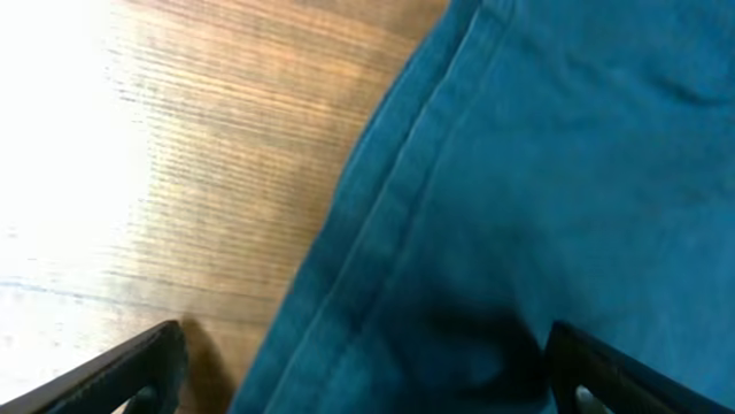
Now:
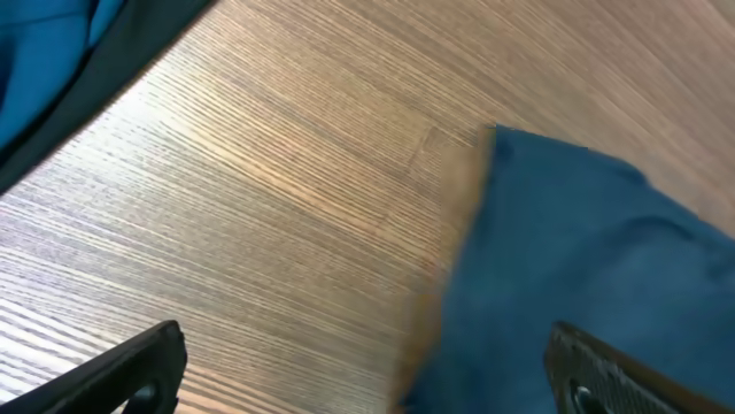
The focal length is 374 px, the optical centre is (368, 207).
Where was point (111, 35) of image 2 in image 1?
out of view
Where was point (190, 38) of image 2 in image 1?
out of view
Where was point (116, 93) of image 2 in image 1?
out of view
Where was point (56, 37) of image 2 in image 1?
out of view
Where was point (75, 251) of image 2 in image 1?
out of view
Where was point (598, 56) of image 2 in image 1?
out of view
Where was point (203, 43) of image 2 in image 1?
out of view
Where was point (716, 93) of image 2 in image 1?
out of view
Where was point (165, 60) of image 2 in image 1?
out of view
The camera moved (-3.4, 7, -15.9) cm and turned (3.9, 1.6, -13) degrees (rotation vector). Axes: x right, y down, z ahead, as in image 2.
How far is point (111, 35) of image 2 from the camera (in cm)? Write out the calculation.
Match in image 1: out of view, so can't triangulate
Depth ≈ 21.1 cm
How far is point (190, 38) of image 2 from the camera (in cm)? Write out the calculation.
Match in image 1: out of view, so can't triangulate
Depth ≈ 23.3 cm
